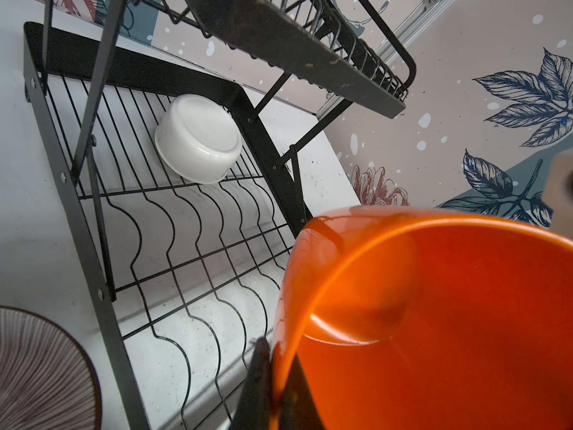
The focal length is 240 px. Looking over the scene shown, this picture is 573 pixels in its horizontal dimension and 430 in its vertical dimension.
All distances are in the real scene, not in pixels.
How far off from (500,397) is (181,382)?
9.08 inches

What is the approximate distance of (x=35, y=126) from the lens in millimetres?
235

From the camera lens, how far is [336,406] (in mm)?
122

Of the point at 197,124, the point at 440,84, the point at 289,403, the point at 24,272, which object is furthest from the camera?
the point at 440,84

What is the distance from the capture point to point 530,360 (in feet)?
0.350

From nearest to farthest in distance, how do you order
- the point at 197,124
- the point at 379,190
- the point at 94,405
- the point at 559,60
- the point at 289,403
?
the point at 289,403
the point at 94,405
the point at 197,124
the point at 559,60
the point at 379,190

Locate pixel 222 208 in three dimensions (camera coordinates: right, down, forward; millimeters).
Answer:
(-92, -10, 341)

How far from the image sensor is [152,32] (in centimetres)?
42.6

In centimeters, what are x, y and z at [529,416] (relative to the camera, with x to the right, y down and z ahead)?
(9.8, 7.6, 10.5)

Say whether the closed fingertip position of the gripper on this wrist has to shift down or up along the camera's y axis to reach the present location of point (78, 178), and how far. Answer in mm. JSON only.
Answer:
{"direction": "up", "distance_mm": 76}

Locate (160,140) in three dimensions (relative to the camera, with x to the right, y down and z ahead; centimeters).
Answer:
(-15.4, -8.6, 28.5)

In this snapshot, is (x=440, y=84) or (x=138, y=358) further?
(x=440, y=84)

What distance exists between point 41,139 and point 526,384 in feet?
1.315

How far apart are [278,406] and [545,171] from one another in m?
0.723

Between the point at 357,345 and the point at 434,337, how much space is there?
0.042 meters

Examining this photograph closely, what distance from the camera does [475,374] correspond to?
12.1 cm

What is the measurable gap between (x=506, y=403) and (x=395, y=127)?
0.716 meters

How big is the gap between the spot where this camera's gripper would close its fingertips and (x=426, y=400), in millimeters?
92

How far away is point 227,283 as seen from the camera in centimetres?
29.1

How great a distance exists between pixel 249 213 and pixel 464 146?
1.872ft

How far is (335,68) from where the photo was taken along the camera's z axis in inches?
5.42

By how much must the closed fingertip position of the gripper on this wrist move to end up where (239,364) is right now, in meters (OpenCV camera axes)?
(-0.045, 0.101, 0.165)

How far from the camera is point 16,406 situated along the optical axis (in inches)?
4.88

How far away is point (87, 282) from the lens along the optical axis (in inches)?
7.56

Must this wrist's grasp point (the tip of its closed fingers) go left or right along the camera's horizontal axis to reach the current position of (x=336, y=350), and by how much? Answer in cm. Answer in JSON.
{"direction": "right", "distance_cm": 3.5}

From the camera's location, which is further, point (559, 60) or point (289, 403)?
point (559, 60)

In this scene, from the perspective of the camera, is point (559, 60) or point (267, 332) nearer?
point (267, 332)
